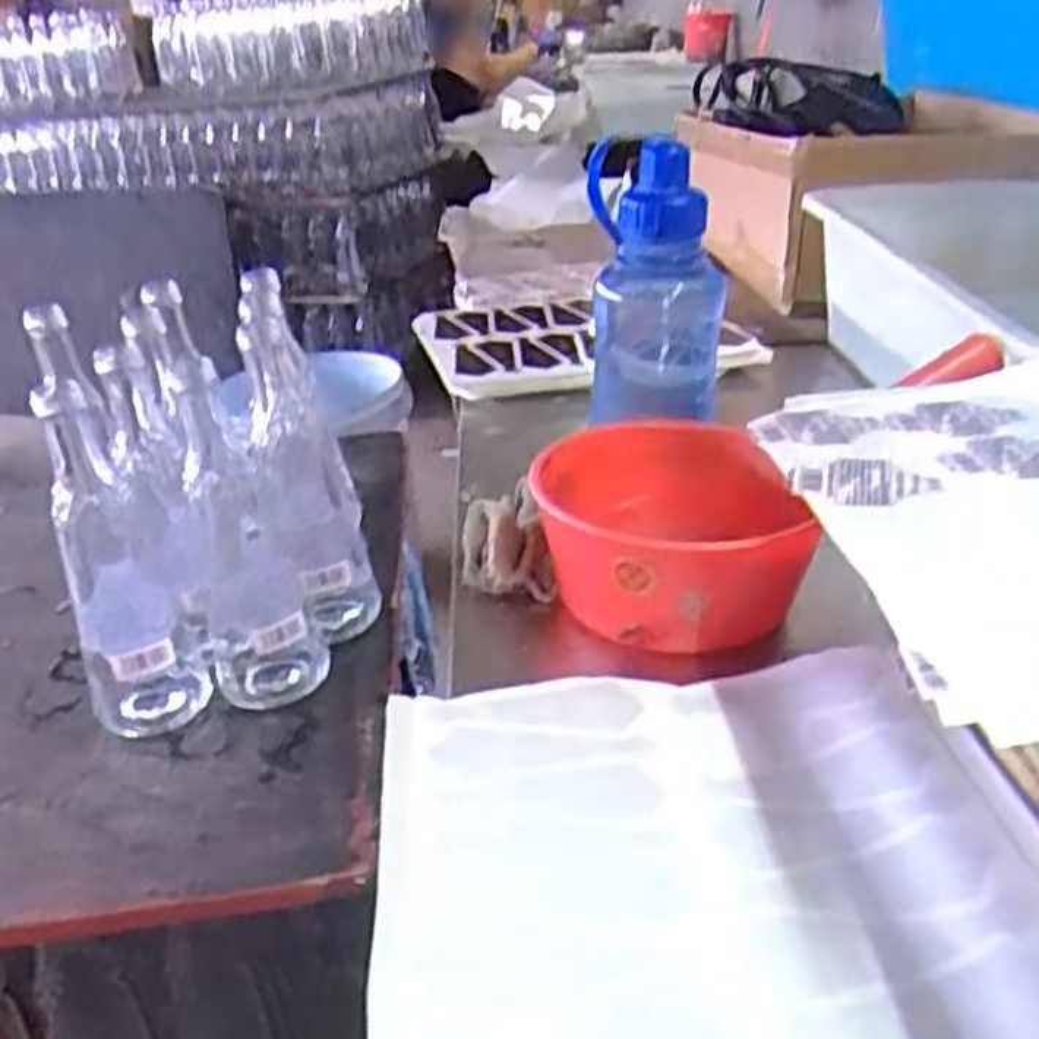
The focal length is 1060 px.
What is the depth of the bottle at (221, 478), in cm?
61.3
